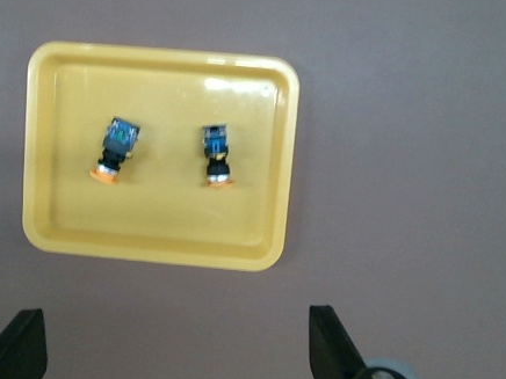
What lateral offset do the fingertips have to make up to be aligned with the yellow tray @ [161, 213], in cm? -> 4.4 centimeters to the left
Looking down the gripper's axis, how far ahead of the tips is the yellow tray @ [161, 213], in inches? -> 16.5 inches
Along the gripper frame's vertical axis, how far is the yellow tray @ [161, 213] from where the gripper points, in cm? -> 7.1 centimeters down
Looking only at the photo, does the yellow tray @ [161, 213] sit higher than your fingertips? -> yes
